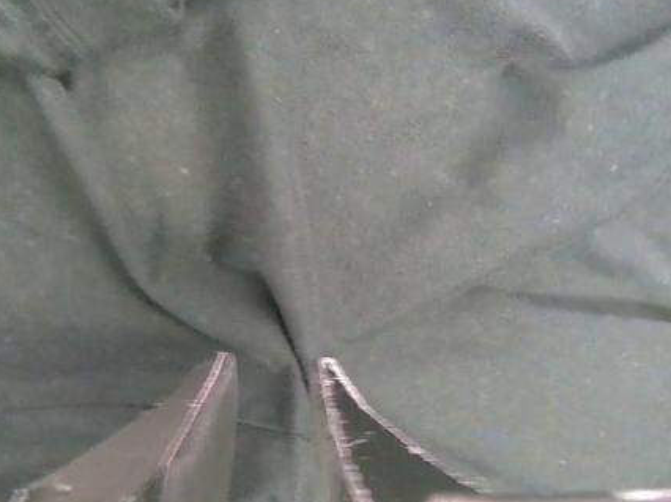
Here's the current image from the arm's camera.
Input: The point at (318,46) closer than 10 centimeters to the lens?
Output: No.
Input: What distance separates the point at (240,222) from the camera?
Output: Around 18.1 centimeters.
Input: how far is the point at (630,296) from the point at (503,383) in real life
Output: Around 7.4 centimeters.
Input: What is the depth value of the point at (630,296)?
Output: Around 26.3 centimeters.
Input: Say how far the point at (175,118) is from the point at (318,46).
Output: Around 5.2 centimeters.
